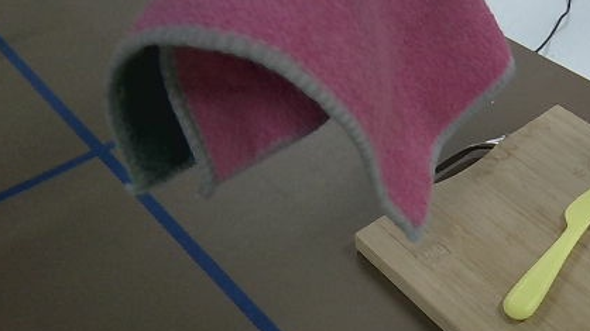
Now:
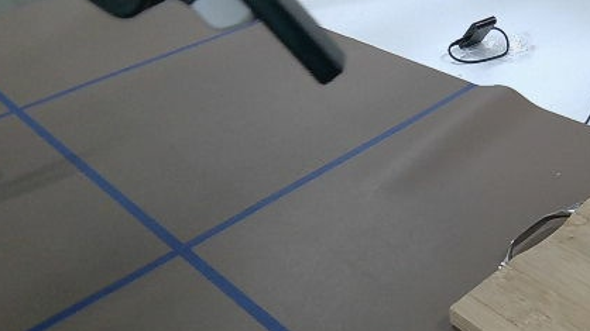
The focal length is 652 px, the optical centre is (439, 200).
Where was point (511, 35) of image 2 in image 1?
out of view
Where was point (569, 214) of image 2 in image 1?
[492, 147]
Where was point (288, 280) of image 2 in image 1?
[203, 192]
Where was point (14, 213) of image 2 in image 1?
out of view
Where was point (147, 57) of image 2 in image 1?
out of view
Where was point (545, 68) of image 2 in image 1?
out of view
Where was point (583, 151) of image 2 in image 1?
[523, 80]
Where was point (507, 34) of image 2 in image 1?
out of view
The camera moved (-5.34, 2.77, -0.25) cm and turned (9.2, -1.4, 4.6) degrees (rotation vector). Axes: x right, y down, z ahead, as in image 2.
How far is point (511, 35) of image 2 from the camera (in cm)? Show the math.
In image 1: out of view, so can't triangulate
Depth by eye ≈ 117.5 cm
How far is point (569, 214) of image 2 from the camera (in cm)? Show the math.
In image 1: (492, 147)
Lens distortion: small
Corrected for the turn = (492, 147) rotated by (-9.2, 1.4, -4.6) degrees = (508, 247)
Shift in x = 508 - 569 = -61 px
Pixels from centre = 508 - 439 = 69 px
Depth = (focal length × move right - pixels from centre × move ahead) / shift = (652 × (-5.34) - 69 × (-0.25)) / (-61) = (-3481.68 - (-17.25)) / (-61) = -3464.43 / (-61) = 56.8 cm
